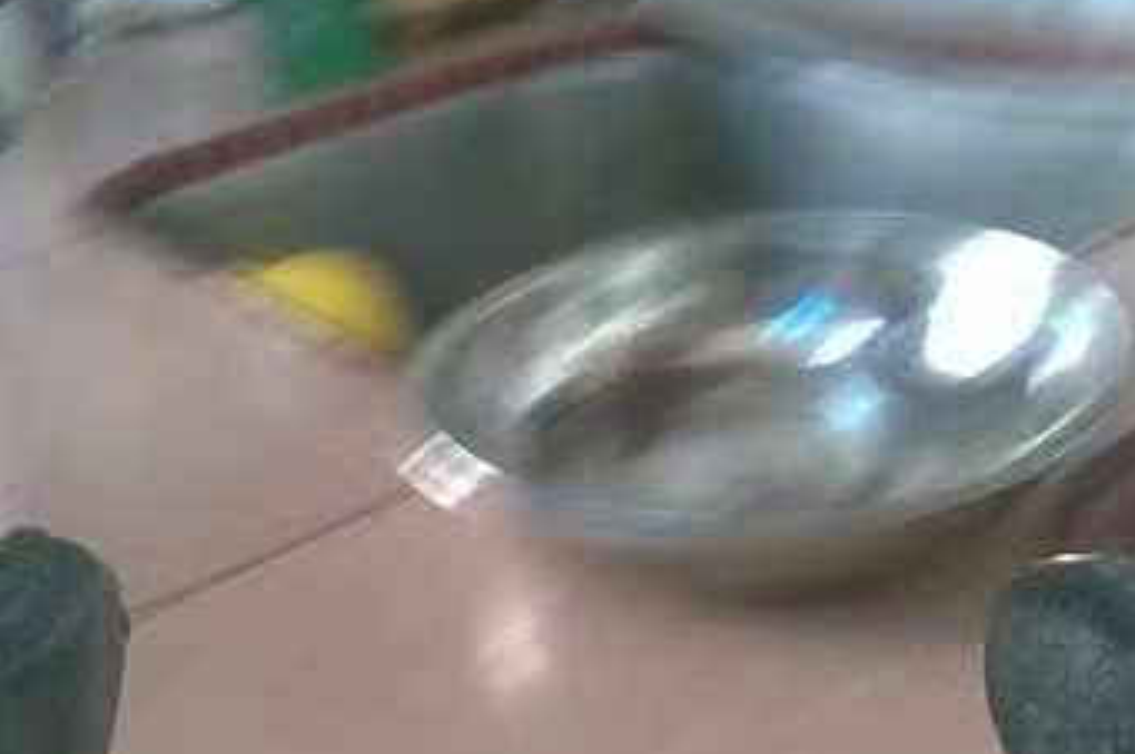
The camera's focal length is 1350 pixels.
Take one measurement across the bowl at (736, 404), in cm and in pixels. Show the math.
Actual size ≈ 14.1 cm
Opposite edges: (436, 430), (1121, 373)
Apparent size = √((1121 − 436)² + (430 − 373)²) = 687 px
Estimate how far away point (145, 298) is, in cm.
46.5
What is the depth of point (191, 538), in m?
0.31
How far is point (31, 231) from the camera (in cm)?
56.6
